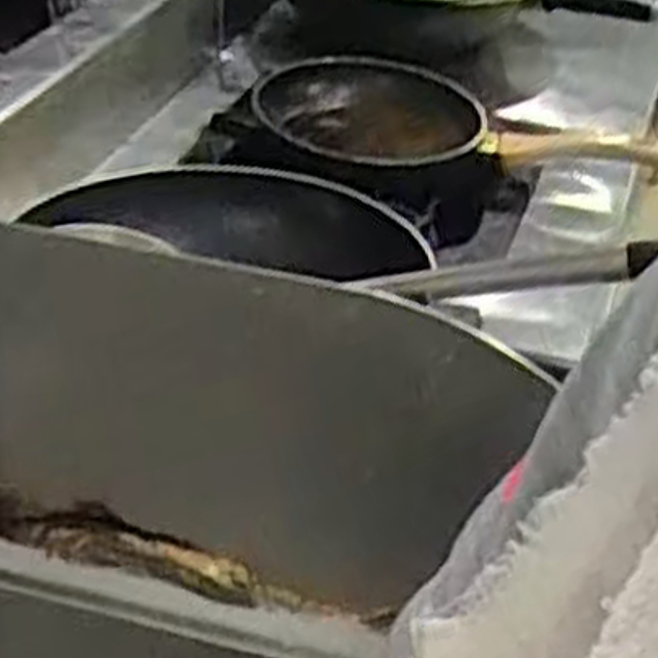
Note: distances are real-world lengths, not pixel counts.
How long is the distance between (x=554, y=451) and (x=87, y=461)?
0.40 m

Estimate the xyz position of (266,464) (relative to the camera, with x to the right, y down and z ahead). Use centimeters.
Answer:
(-3.3, 7.1, 66.6)

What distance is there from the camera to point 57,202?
2.795 ft

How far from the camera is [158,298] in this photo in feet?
2.12

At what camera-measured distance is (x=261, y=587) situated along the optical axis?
636 millimetres

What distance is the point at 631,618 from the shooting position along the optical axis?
20.6 cm

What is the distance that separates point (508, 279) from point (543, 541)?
0.49 meters

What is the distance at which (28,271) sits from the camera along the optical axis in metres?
0.59

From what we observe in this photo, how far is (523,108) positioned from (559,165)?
0.17 meters

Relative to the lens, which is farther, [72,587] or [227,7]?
[227,7]

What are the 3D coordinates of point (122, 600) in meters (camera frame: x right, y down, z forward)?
(-0.106, 0.139, 0.656)

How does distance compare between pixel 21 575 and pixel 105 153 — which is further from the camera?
pixel 105 153

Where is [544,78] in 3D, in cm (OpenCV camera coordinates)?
(23.2, -26.8, 136.3)

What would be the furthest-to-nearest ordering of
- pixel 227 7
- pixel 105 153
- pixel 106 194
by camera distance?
pixel 227 7 > pixel 105 153 > pixel 106 194

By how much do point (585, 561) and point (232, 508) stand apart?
42.2 cm

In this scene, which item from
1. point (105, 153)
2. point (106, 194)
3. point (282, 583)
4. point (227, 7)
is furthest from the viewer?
point (227, 7)

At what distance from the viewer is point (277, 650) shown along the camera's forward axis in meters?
0.64

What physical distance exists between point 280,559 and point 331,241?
1.130ft

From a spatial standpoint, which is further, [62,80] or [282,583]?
[62,80]

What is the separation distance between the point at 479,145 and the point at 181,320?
50.6 centimetres

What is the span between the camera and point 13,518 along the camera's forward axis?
664 millimetres

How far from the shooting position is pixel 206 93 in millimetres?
1236

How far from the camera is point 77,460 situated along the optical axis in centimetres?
64.9
